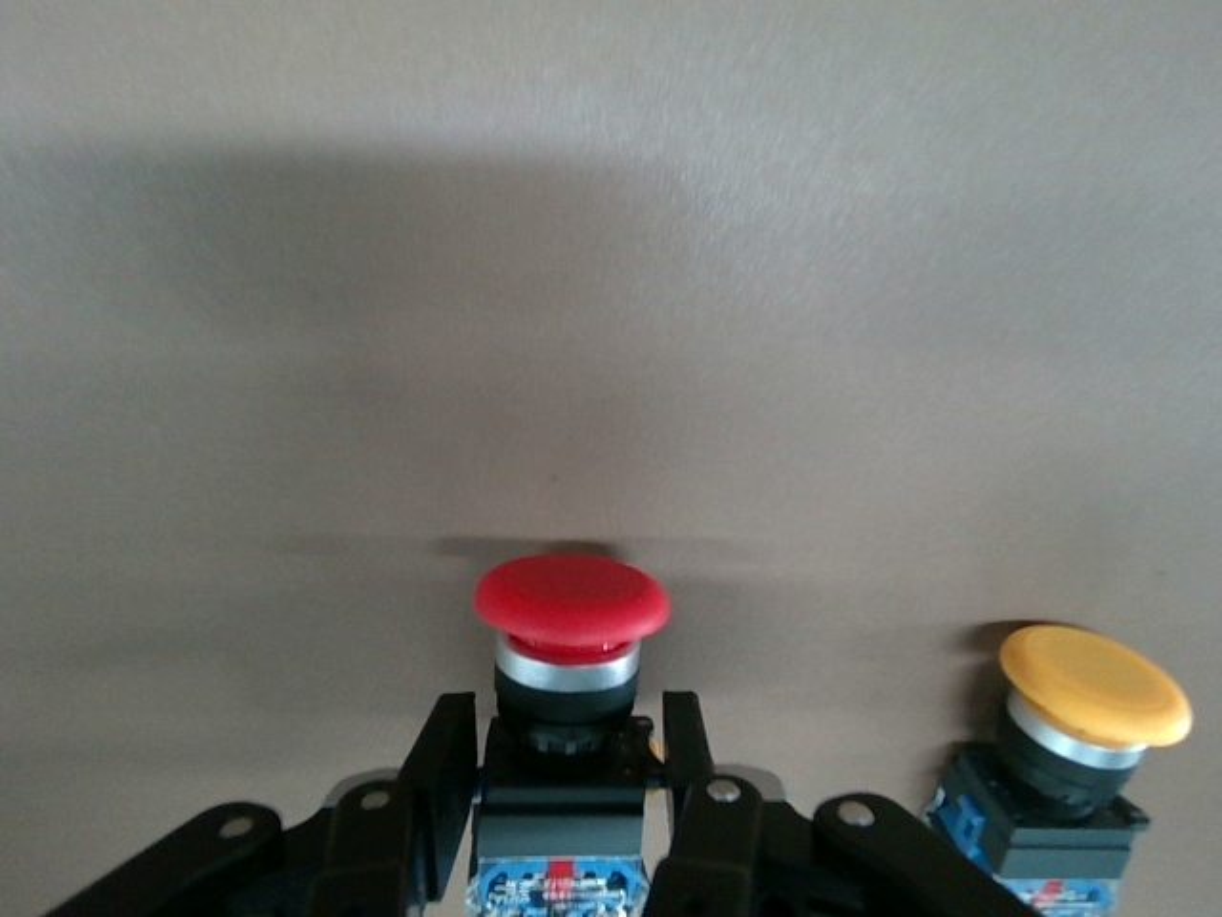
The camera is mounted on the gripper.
Q: I'm about to grab the red-capped button located at [569, 602]. How wide is it? Give it in millimeters.
A: 36mm, roughly.
Q: From the camera's point of view, is the red-capped button located at [569, 602] or the yellow-orange-capped button located at [1083, 682] farther away?
A: The yellow-orange-capped button is further away.
